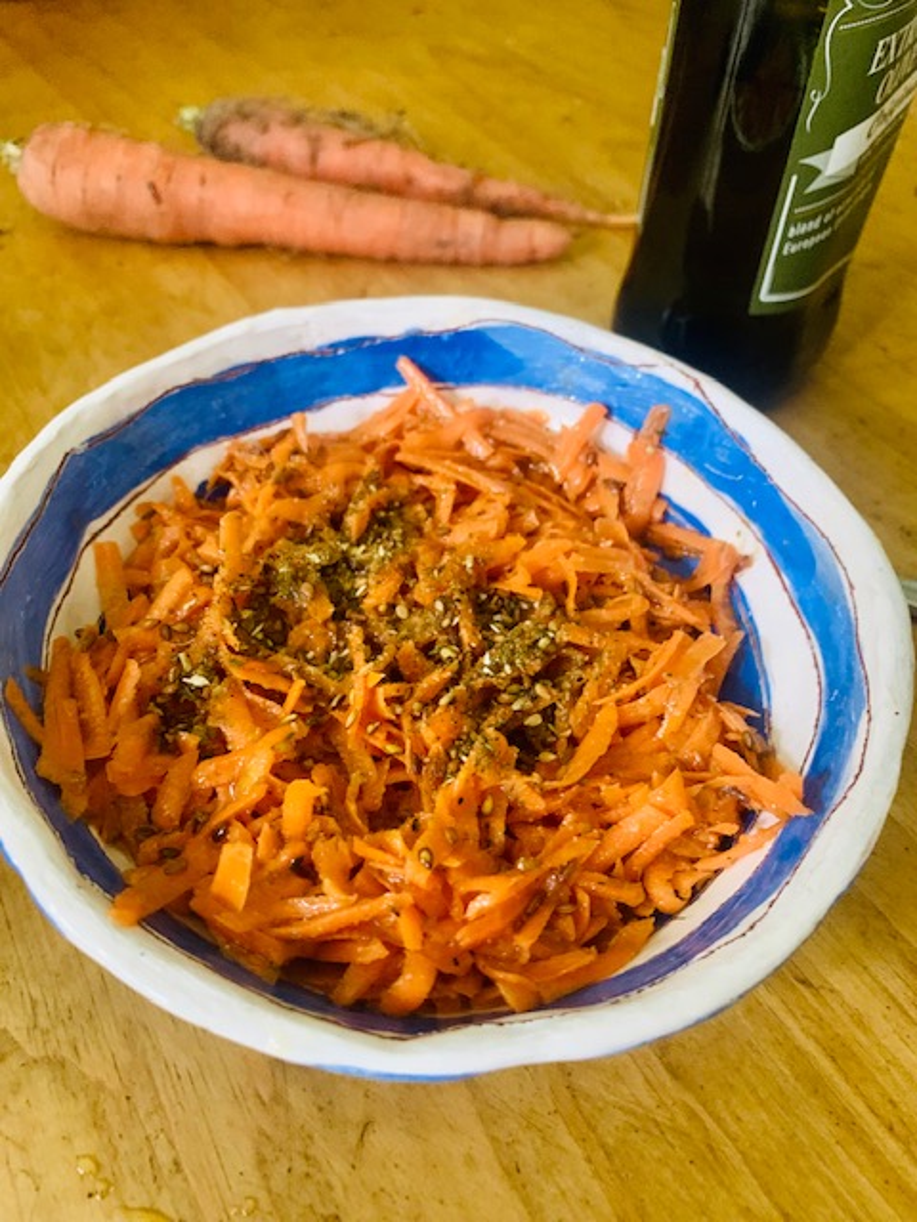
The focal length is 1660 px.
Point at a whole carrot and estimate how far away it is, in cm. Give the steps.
Position in the image: (363, 159)
Edges: (184, 113), (631, 224)
Span in the image = sqrt((631 - 184)^2 + (224 - 113)^2) = 461 px
Actual span ≈ 17.0 cm
Distance from the camera = focal length * actual span / span in the image = 1660 * 17.0 / 461 = 61.2 cm
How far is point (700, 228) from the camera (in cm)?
49.2
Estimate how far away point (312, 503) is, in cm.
47.4
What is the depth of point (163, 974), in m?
0.370
